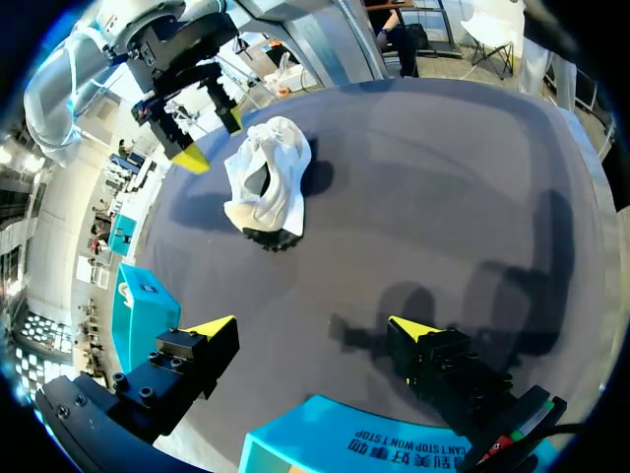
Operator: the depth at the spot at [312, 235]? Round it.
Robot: 33 cm
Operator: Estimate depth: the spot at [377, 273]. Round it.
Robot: 26 cm
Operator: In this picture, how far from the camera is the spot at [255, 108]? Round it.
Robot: 218 cm
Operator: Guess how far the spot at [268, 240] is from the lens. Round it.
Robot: 32 cm
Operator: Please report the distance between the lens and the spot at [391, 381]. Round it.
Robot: 21 cm
